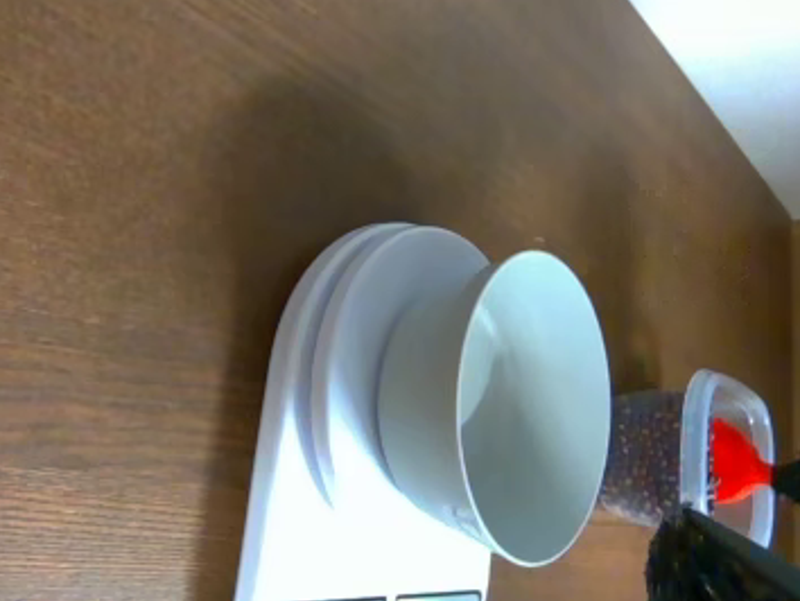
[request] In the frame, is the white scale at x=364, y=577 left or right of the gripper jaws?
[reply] right
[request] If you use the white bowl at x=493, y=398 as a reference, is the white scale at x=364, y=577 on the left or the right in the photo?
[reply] left
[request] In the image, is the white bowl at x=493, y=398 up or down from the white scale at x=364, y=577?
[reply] up
